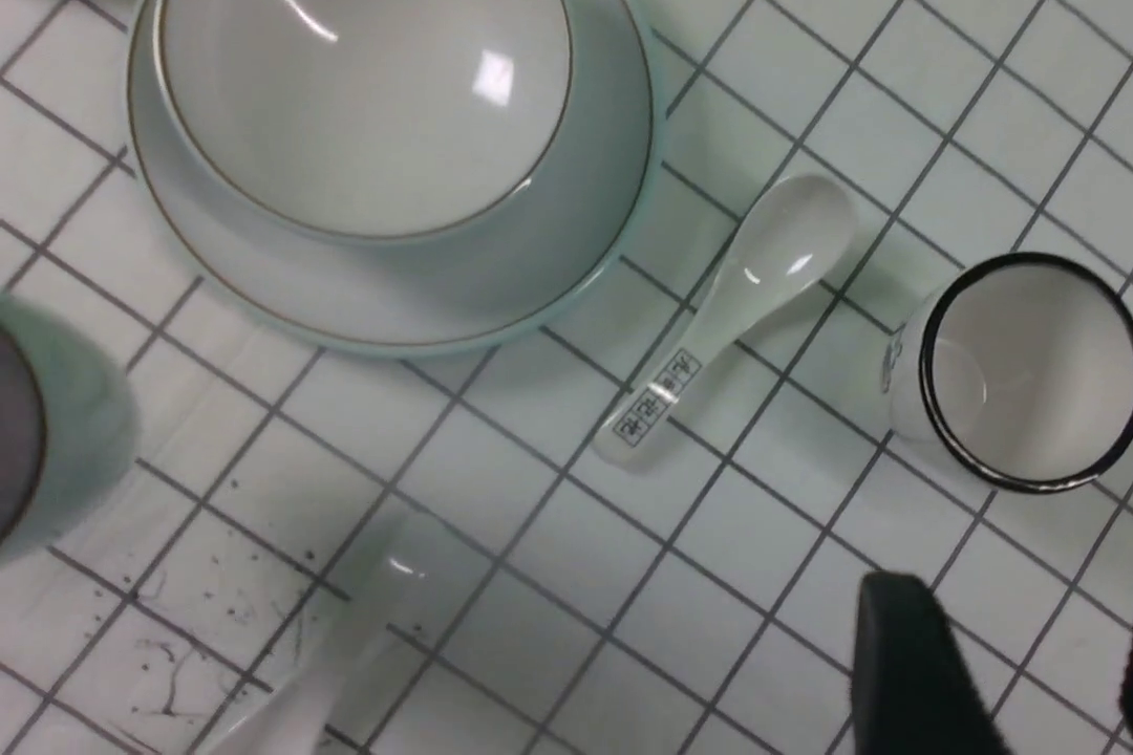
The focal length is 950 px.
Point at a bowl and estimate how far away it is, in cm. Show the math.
Location: (393, 119)
Endpoints: (176, 124), (656, 124)
Size in the image = 656 − 176 = 480 px
True size ≈ 15.6 cm
Depth = focal length × true size ÷ size in the image = 950 × 15.6 ÷ 480 = 30.9 cm
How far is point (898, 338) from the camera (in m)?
0.330
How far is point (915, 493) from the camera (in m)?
0.376
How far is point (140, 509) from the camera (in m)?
0.327
